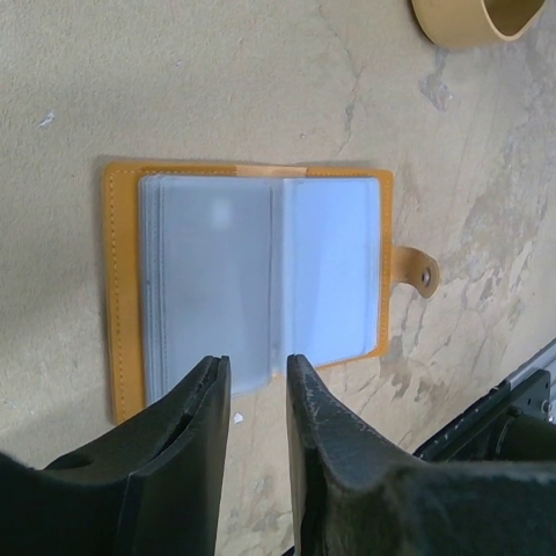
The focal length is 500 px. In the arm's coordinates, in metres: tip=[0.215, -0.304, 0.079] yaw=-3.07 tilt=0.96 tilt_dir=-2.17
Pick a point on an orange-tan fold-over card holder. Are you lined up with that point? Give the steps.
Orange-tan fold-over card holder: at (256, 265)
Spot straight below the gripper: (159, 331)
Error right in the picture ~ 0.046 m
Error up in the picture ~ 0.023 m
Picture right, in the arm's axes = (cos(yaw), sin(yaw)) = (cos(-3.07), sin(-3.07)) = (-0.997, -0.072)
Picture up, in the arm's axes = (-sin(yaw), cos(yaw)) = (0.072, -0.997)
Move = error right * picture right + error up * picture up = 0.046 * (-0.997, -0.072) + 0.023 * (0.072, -0.997) = (-0.044, -0.026) m
New position = tip + move = (0.215, -0.304) + (-0.044, -0.026) = (0.171, -0.330) m
Length of the move = sqrt((-0.044)**2 + (-0.026)**2) = 0.051 m
Lined up (within 0.02 m)? 0.051 >= 0.02, so no
